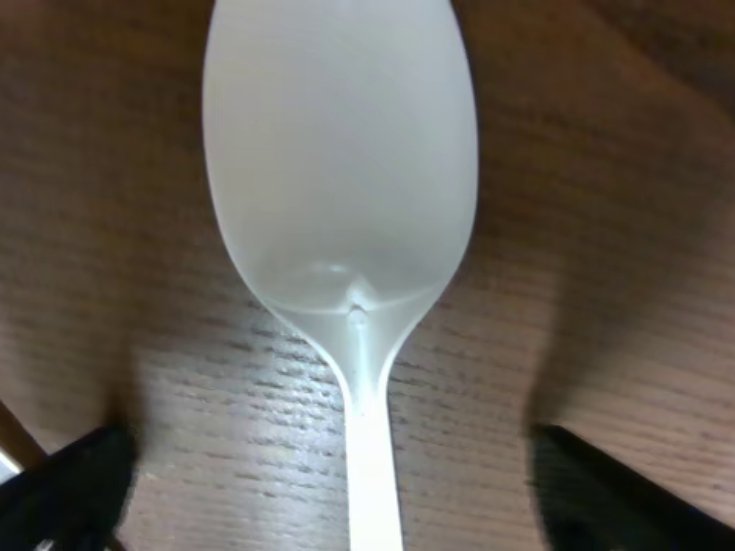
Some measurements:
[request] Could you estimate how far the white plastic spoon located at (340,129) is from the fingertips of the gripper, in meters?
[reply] 0.061 m
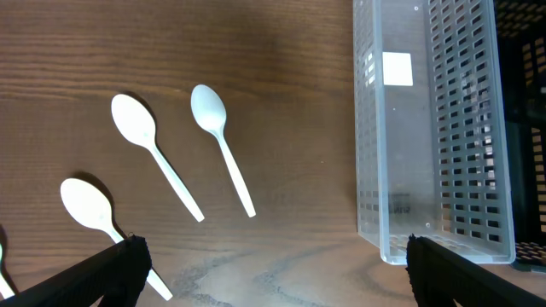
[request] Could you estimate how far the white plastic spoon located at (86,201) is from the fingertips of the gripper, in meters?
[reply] 0.285 m
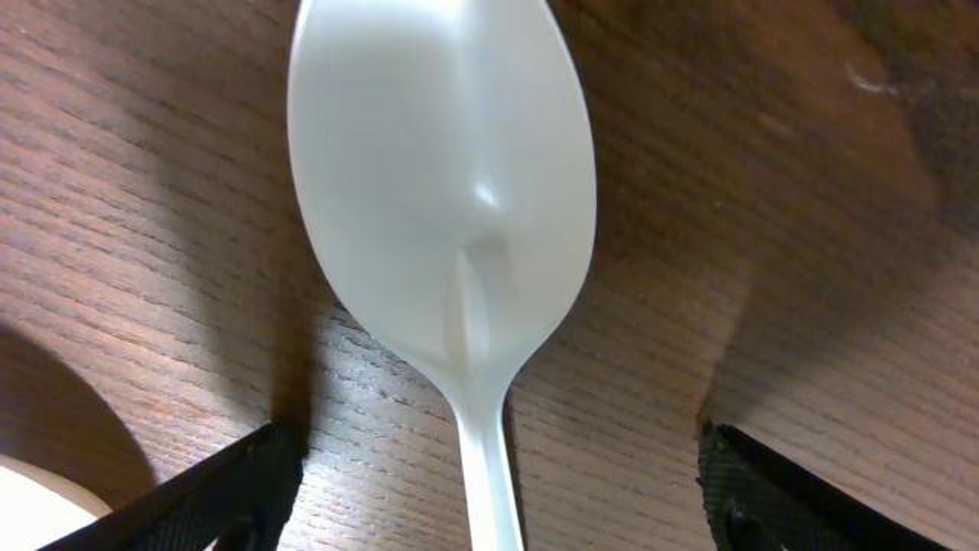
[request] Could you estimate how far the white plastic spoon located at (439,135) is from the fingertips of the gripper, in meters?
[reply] 0.061 m
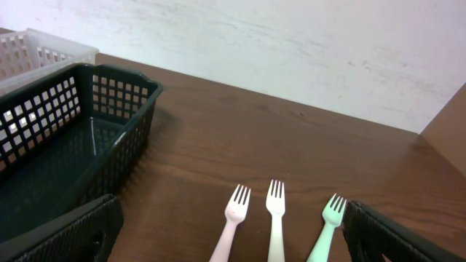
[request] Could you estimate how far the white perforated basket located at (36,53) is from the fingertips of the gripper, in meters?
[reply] 0.441 m
